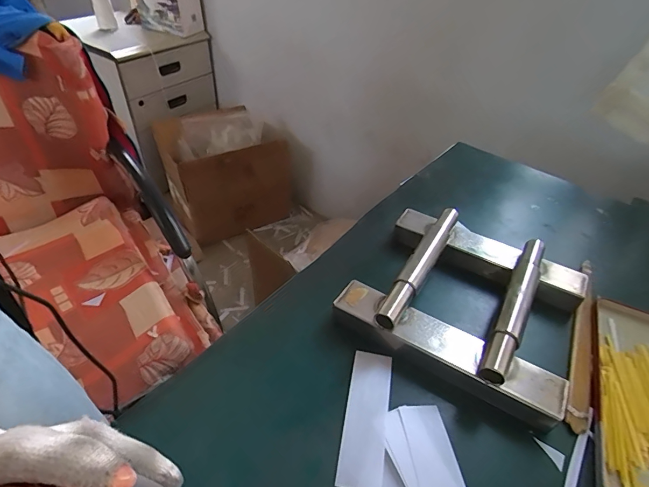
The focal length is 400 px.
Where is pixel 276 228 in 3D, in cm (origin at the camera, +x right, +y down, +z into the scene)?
(-18.6, -6.0, 155.5)

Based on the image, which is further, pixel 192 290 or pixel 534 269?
pixel 192 290

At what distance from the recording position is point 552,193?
22.18 inches

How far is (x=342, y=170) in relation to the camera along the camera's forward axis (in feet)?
4.473

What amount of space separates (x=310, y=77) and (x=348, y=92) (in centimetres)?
16.8

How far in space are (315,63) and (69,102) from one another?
810 mm

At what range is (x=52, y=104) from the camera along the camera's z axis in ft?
2.202

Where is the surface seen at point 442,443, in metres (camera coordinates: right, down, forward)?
(0.088, 0.149, 0.298)

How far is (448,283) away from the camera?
0.432 m

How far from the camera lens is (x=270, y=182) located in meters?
1.470

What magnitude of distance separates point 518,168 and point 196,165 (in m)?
1.143

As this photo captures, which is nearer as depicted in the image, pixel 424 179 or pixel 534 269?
pixel 534 269

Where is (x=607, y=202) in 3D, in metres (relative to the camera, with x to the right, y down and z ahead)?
(0.394, -0.057, 0.554)

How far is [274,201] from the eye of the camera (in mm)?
1467

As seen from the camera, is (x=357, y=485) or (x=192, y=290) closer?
(x=357, y=485)

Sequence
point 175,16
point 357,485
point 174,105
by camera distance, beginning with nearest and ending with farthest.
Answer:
point 357,485 < point 175,16 < point 174,105

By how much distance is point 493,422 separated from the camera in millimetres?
317

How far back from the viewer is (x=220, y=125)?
4.598 ft

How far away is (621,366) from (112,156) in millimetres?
785

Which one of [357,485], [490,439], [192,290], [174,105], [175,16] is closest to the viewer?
[357,485]

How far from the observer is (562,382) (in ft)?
1.023

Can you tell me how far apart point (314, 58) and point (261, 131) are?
34.0 centimetres

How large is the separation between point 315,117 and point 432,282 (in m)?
1.040
